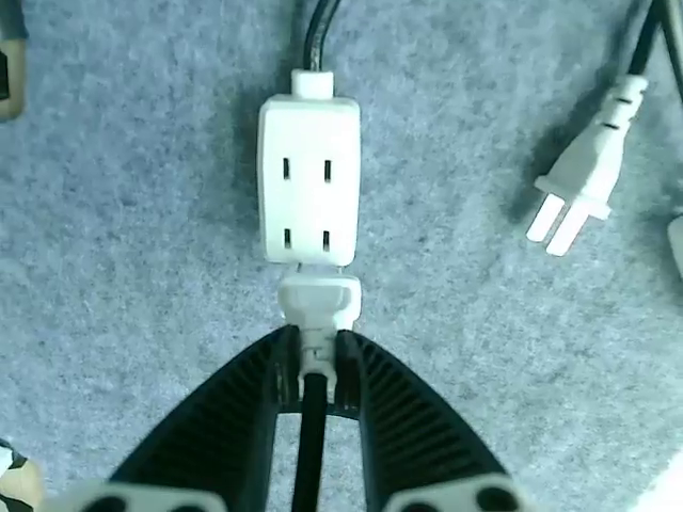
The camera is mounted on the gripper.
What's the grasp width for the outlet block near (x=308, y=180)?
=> 3.0cm
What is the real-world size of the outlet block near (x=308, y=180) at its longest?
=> 5.6cm
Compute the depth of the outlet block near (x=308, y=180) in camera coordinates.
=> 14.0cm
